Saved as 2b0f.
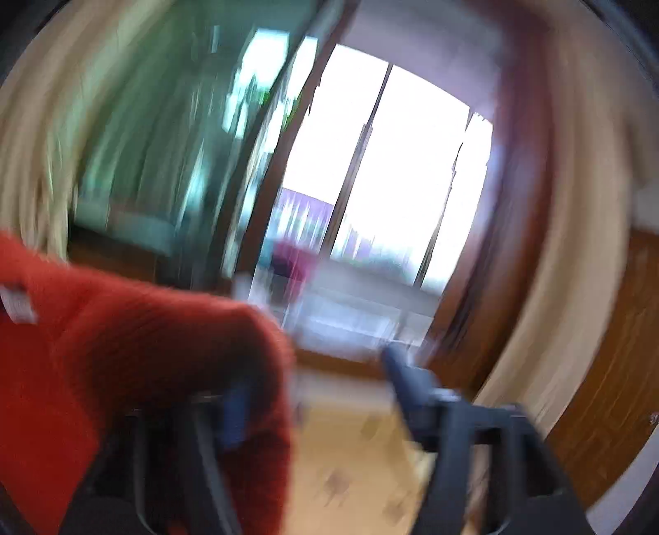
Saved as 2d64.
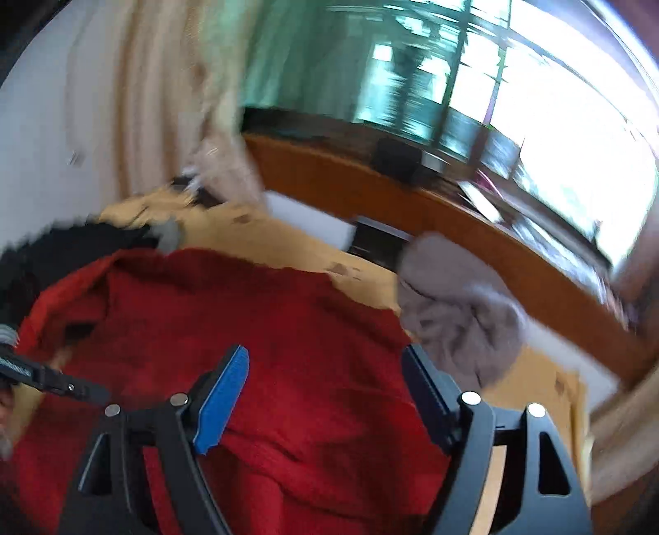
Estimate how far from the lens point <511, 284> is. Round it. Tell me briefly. Looks like 34 centimeters.
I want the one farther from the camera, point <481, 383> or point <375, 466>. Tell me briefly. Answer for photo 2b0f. It would be point <481, 383>.
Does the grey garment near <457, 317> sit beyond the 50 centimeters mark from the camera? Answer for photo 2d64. No.
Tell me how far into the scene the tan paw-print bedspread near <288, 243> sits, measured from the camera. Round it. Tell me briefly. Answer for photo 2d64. About 40 centimeters from the camera.
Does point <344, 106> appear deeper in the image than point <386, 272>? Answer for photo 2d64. Yes.
